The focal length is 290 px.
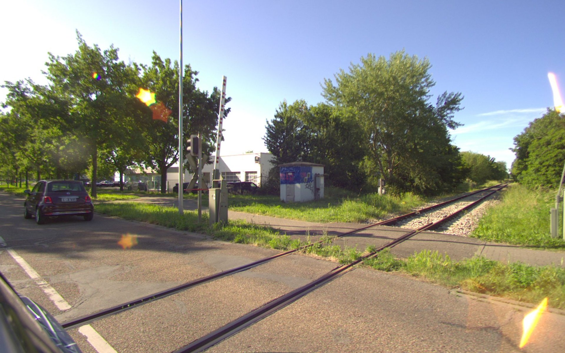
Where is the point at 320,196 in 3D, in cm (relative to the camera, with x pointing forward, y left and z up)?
(1987, -283, -138)

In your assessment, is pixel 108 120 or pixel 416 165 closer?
pixel 108 120

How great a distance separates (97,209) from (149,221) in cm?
171

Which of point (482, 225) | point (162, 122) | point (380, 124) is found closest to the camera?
point (482, 225)

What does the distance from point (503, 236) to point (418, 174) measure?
36.2 meters

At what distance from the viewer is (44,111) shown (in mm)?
18885

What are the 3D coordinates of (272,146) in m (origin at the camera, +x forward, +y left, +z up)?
(26.75, 0.53, 2.58)

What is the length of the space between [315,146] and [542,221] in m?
20.2

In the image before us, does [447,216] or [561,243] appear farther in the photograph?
[447,216]

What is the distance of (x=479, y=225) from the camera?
10701 mm

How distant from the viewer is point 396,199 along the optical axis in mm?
17105

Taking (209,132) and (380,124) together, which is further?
(380,124)

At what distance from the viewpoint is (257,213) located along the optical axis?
1270 cm

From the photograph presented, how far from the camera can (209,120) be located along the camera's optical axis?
2865 cm

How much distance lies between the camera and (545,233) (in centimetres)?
759

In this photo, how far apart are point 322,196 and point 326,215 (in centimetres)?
888

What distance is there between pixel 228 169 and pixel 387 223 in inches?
1761

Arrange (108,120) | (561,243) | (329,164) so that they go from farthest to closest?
(329,164), (108,120), (561,243)

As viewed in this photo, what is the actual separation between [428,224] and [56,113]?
22.2 metres

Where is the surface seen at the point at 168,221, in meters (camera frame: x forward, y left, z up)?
(9.84, 3.67, -1.51)

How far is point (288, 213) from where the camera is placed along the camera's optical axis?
12.5 metres

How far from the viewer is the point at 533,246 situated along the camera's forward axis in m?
6.71

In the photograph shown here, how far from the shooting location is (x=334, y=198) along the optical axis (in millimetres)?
20228
